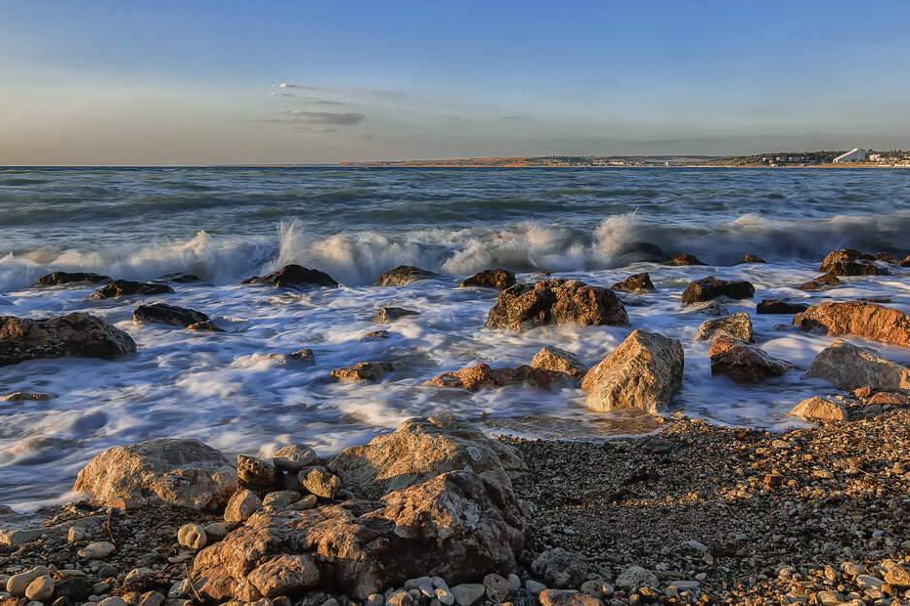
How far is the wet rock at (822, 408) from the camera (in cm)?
371.9
